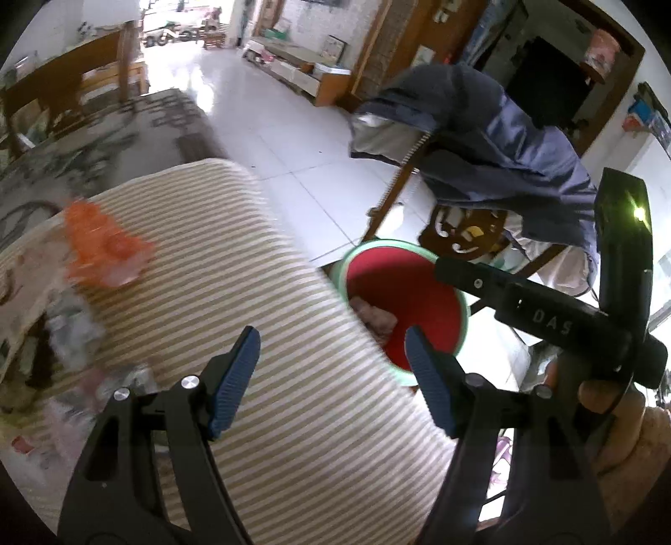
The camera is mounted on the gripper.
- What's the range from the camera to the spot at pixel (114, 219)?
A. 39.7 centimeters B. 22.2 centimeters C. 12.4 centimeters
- B
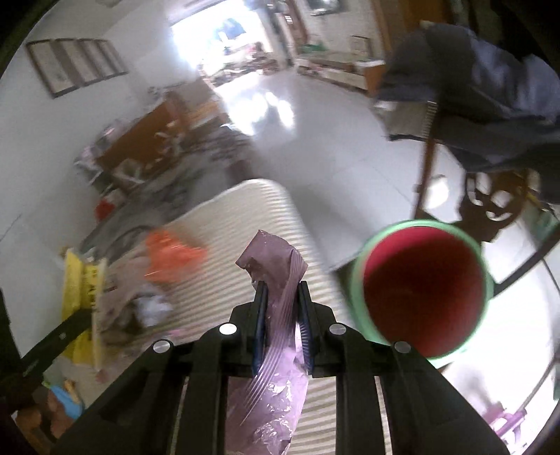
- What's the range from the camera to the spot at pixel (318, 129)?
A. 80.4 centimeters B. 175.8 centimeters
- B
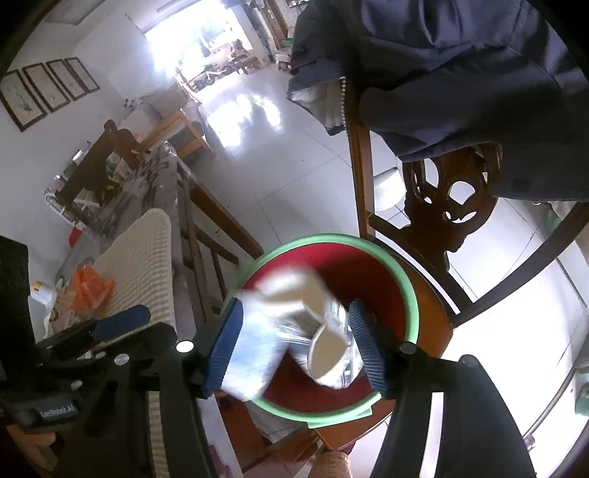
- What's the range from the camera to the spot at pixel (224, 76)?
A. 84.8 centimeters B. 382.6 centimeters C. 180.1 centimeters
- B
